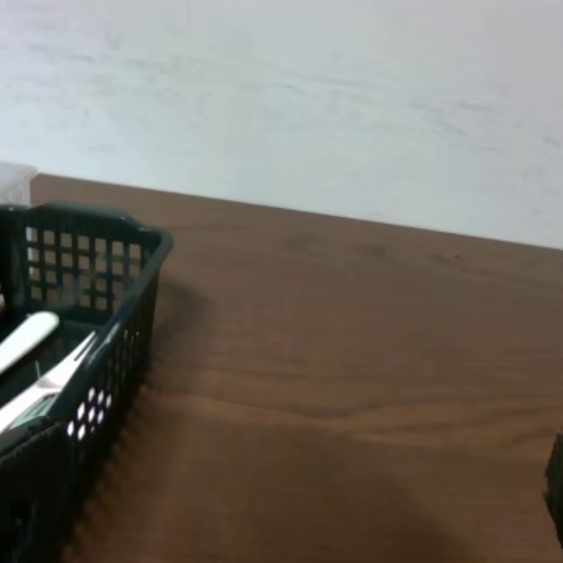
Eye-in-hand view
I need to move sideways to line up with the fork handle seen at (39, 322), and the move is 189 millimetres left.
The axial distance from the jaws to the black basket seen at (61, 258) is 255 millimetres.
Compared with the fingertips, the black basket sits off to the side by 172 millimetres left.
Looking down the gripper's axis, the fingertips are behind the fork handle seen at (39, 322) by 239 millimetres.
